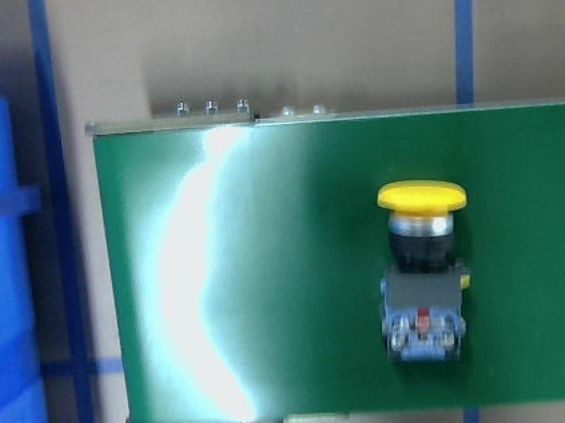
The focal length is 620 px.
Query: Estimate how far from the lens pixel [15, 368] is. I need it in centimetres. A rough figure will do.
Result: 36 centimetres
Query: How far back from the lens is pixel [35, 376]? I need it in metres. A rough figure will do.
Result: 0.38 metres
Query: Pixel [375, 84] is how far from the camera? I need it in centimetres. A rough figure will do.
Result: 35 centimetres
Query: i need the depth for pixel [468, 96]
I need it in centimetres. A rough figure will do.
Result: 35 centimetres
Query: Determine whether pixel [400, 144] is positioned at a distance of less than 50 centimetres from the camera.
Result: Yes
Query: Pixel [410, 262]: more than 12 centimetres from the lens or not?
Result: Yes
